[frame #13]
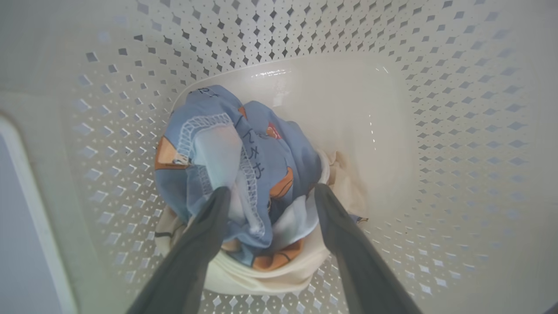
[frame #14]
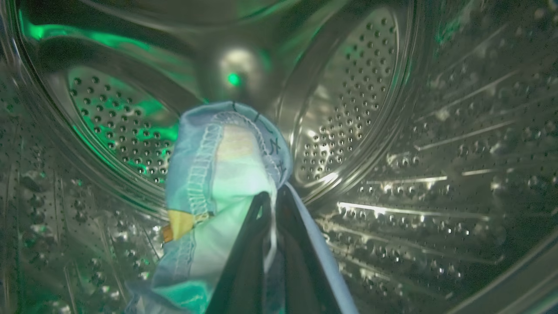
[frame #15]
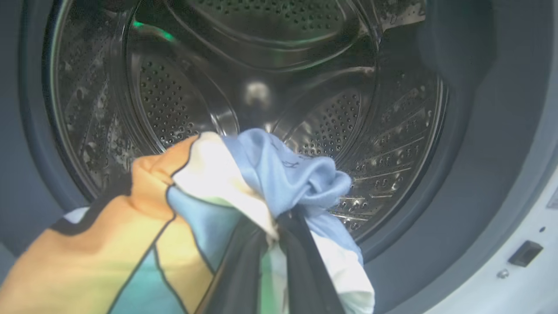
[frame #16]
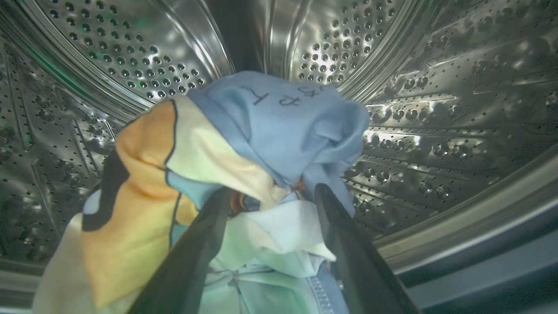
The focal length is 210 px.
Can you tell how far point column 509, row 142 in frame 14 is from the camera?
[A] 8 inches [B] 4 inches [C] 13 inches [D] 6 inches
[A]
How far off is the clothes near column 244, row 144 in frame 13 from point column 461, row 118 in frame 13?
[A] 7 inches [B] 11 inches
[A]
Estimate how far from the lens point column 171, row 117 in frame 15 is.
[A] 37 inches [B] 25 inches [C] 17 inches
[C]
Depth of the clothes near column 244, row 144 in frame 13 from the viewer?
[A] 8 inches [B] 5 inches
[B]
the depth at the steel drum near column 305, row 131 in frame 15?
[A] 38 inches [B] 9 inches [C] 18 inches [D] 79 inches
[C]
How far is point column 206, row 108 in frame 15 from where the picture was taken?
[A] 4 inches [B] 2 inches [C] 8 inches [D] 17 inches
[D]
